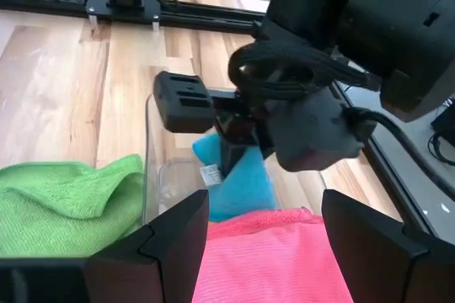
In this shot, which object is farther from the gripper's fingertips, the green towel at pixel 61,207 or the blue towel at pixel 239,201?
The green towel.
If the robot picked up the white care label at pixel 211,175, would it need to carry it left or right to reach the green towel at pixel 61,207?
Left.
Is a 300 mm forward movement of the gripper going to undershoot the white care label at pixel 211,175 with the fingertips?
No.
